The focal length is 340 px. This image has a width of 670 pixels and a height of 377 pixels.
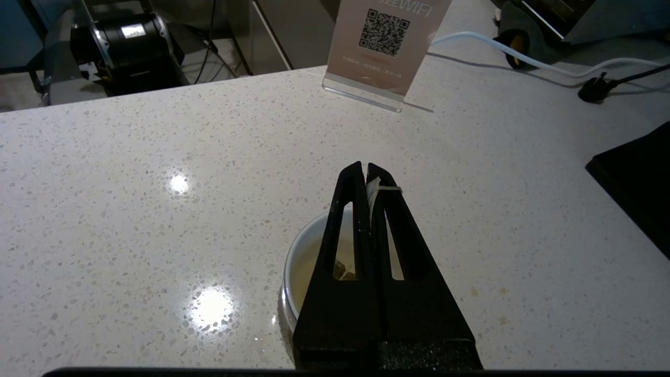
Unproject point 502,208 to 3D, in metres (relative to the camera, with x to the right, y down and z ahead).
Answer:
(0.177, 0.017, 0.362)

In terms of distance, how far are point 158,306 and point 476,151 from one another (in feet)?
1.162

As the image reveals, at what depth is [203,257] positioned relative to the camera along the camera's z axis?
0.274 meters

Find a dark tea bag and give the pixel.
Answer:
(343,270)

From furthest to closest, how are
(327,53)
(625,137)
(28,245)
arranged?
(327,53) > (625,137) > (28,245)

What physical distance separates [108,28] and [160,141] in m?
0.765

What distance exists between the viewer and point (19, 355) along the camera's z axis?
0.719ft

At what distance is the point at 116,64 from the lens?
2.911 feet

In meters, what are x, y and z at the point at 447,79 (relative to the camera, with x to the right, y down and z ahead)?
(0.145, -0.149, 0.448)

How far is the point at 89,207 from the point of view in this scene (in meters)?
0.274

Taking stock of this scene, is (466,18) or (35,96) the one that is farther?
(35,96)

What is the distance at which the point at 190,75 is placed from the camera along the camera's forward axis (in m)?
1.108

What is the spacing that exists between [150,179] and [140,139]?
0.150 feet

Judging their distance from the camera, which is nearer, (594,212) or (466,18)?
(594,212)

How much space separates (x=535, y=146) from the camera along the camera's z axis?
41.9 centimetres

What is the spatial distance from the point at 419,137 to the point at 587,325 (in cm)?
24.5

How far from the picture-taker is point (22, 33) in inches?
45.35

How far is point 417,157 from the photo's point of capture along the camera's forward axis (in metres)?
0.372
